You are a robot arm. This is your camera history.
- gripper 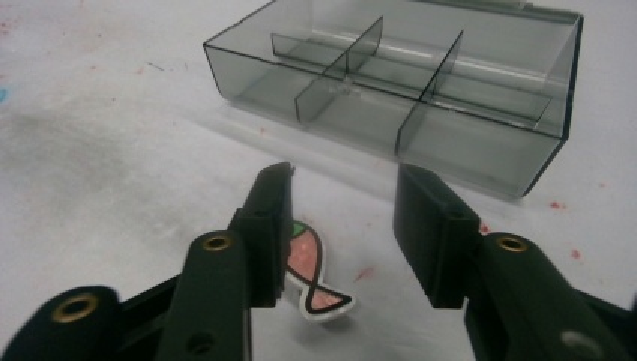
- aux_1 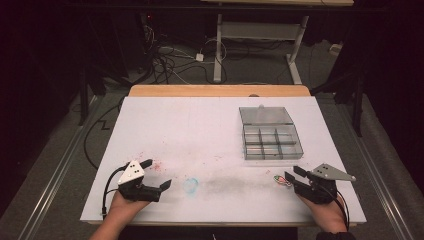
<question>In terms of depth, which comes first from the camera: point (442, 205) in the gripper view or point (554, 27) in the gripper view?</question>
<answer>Point (442, 205) in the gripper view</answer>
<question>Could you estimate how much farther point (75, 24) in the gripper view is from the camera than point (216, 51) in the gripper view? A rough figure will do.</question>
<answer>Approximately 14 cm</answer>
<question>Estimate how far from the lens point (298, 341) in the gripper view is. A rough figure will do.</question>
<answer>Approximately 12 cm</answer>
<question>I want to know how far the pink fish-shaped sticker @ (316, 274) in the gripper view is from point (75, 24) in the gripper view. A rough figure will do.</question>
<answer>Approximately 36 cm</answer>
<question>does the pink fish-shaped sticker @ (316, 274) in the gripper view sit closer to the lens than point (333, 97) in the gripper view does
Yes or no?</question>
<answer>Yes</answer>
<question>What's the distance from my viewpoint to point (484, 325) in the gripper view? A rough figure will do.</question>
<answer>Approximately 6 cm</answer>
